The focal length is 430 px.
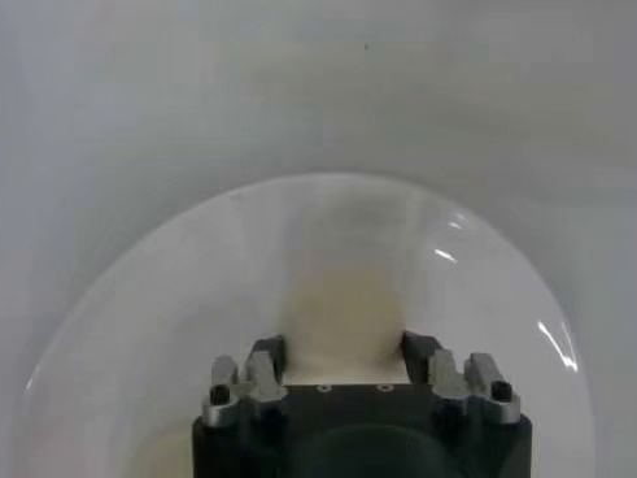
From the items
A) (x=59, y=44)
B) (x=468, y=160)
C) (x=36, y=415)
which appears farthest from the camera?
(x=468, y=160)

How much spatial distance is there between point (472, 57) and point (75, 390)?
11.19 inches

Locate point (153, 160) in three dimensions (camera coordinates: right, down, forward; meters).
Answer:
(-0.087, -0.041, 0.228)

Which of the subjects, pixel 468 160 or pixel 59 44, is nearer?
pixel 59 44

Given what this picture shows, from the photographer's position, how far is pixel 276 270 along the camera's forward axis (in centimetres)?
22.8

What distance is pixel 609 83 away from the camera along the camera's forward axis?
0.908ft

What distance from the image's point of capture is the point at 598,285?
27.8cm

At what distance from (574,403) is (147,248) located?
254 millimetres

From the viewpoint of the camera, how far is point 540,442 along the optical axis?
25.5 centimetres

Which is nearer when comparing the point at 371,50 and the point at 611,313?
the point at 371,50

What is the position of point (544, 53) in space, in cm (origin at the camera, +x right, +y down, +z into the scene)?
(14.3, -11.7, 26.8)

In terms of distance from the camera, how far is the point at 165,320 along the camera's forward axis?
21.7cm

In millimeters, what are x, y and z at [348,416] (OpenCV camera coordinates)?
(10, 62, 148)

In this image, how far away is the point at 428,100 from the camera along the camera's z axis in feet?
0.84

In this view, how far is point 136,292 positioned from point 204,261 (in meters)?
0.04

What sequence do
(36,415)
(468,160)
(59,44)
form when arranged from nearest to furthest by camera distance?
(36,415)
(59,44)
(468,160)

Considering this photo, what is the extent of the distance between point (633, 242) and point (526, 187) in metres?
0.09

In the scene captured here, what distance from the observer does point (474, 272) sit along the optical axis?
240 millimetres

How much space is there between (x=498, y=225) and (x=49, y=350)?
252 millimetres

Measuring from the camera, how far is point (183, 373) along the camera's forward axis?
0.736 feet

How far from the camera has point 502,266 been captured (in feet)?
0.78

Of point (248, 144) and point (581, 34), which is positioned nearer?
point (248, 144)

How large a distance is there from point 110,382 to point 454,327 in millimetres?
189
